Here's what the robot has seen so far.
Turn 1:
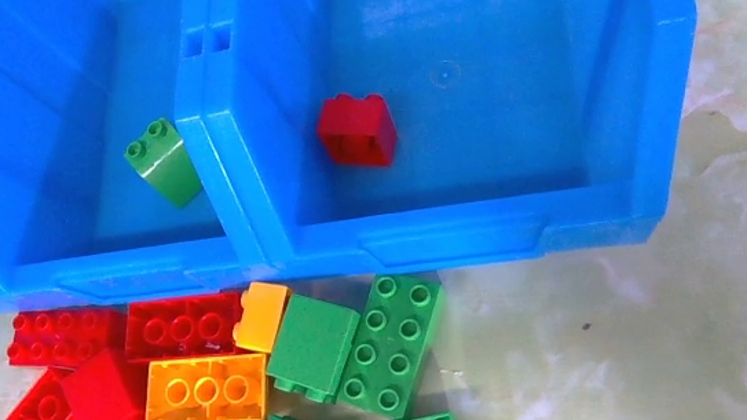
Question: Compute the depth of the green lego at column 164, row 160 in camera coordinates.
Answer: 0.290 m.

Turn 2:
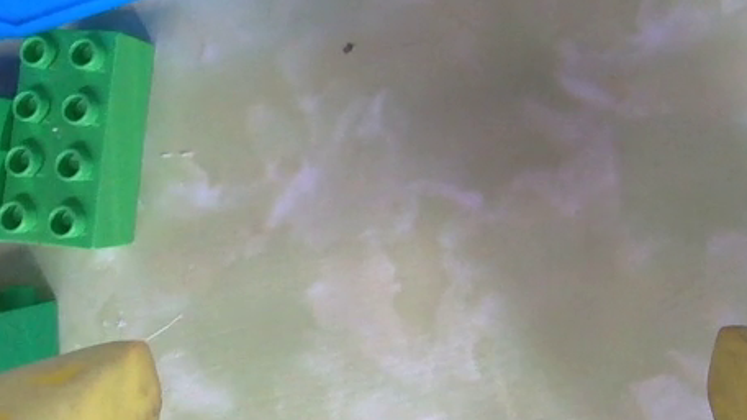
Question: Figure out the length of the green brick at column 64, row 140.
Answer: 0.061 m.

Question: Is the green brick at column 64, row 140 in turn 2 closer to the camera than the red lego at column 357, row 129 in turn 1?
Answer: Yes.

